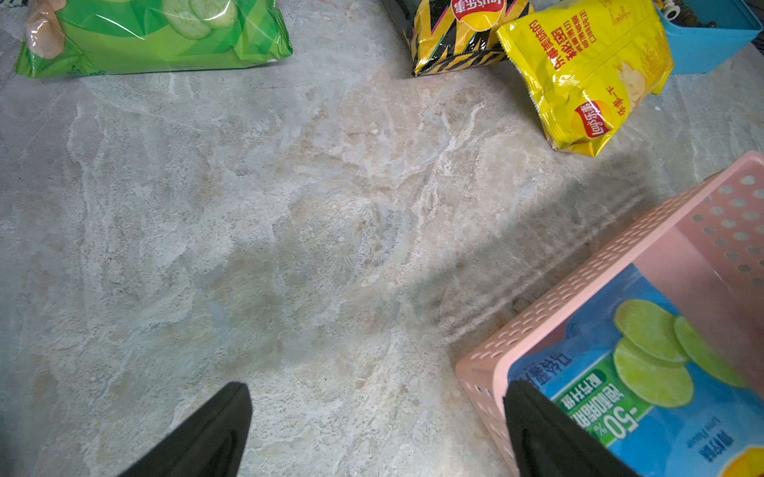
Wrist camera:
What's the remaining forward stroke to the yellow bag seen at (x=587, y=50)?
Close to 28.1cm.
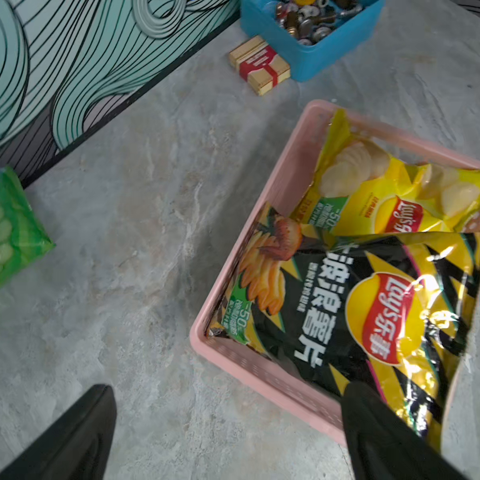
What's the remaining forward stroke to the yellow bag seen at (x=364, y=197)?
Close to 25.8cm.
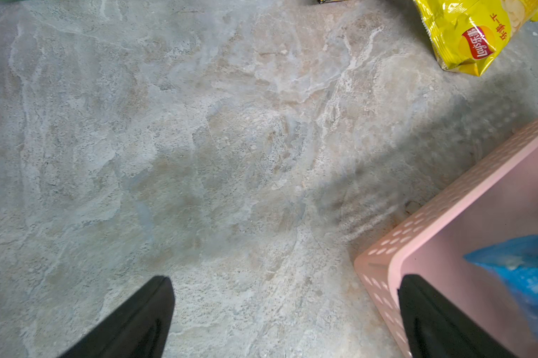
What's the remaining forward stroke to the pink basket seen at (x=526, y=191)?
Close to 16.0cm.
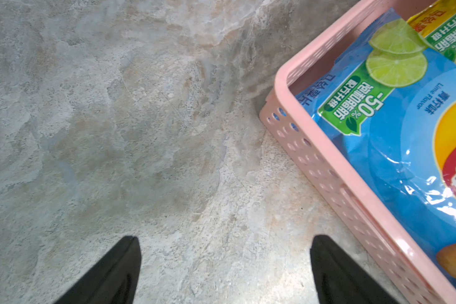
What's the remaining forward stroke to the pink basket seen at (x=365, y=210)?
Close to 3.4cm.
